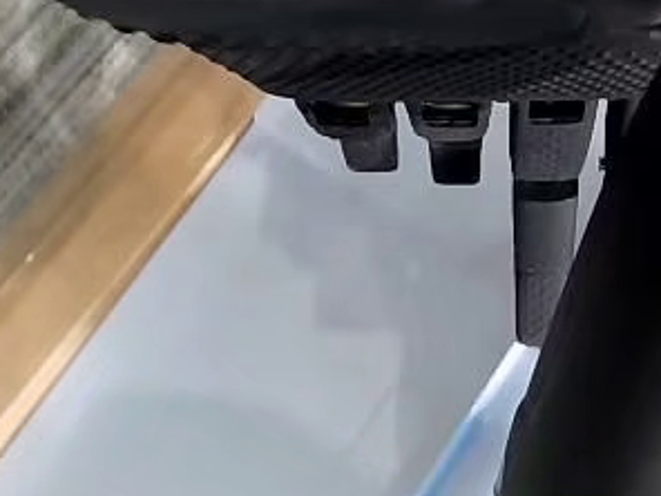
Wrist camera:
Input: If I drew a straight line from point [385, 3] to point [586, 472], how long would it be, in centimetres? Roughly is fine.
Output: Close to 5 cm.
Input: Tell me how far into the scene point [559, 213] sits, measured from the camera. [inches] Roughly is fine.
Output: 6 in from the camera.
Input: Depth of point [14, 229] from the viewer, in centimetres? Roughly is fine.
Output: Around 55 cm.
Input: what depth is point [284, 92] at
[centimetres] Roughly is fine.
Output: Roughly 10 cm.
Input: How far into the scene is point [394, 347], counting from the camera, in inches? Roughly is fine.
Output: Roughly 9 in.
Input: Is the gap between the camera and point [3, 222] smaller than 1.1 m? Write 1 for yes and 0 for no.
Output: 1
